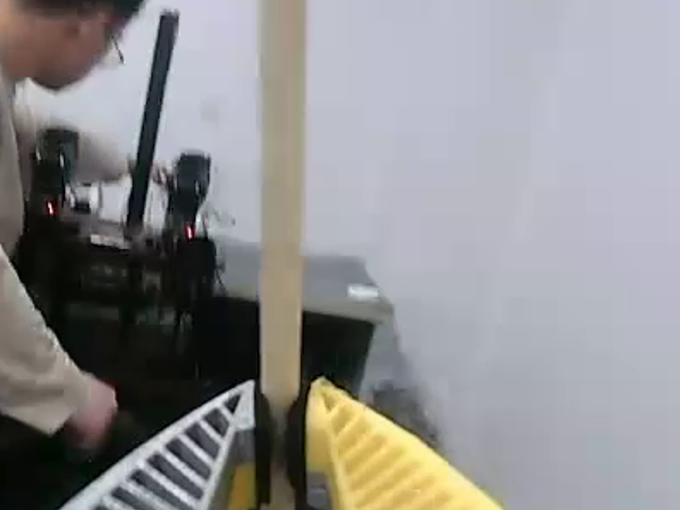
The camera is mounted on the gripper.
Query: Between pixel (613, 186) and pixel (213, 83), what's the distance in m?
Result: 1.27 metres.
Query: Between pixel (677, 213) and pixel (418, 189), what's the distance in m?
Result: 1.05 metres.
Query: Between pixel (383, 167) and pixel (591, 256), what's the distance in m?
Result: 0.91 metres.
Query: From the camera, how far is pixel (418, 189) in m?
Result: 2.39 metres.
